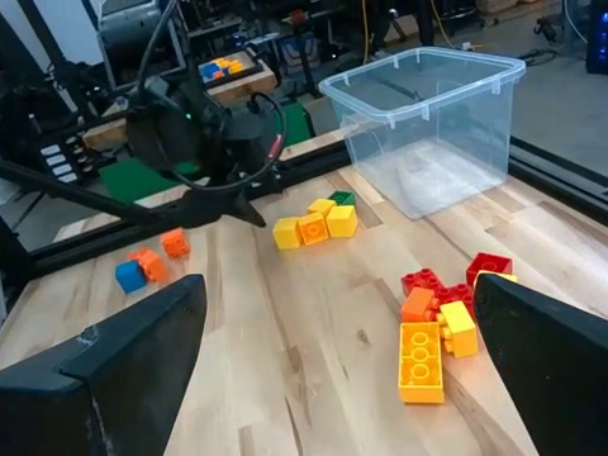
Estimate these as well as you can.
<question>Reading the picture as a north-up map, is the orange block seen at column 421, row 304 further south than the yellow cube seen at column 342, row 219? Answer in JSON.</question>
<answer>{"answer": "yes"}</answer>
<question>If the image were rotated by two quarter turns, would the orange block seen at column 421, row 304 sit on the left or right? Answer in JSON.</question>
<answer>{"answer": "left"}</answer>
<question>Turning the image 90 degrees clockwise, in which half would the yellow block seen at column 421, row 390 land, bottom or top? Answer in JSON.</question>
<answer>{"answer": "bottom"}</answer>
<question>A laser rangefinder at the camera fires one pulse that strikes both the yellow cube seen at column 342, row 219 and the yellow block seen at column 421, row 390. Does the reflection off the yellow cube seen at column 342, row 219 come back earlier? Answer in JSON.</question>
<answer>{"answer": "no"}</answer>
<question>Suppose you tipped the photo onto its side so its top edge faced right. Which of the yellow cube seen at column 342, row 219 or the orange block seen at column 421, row 304 would sit nearer the right edge? Answer in JSON.</question>
<answer>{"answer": "the yellow cube"}</answer>
<question>When the orange block seen at column 421, row 304 is dragged toward the photo's centre, which side of it leads, left or right? Answer in JSON.</question>
<answer>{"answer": "left"}</answer>
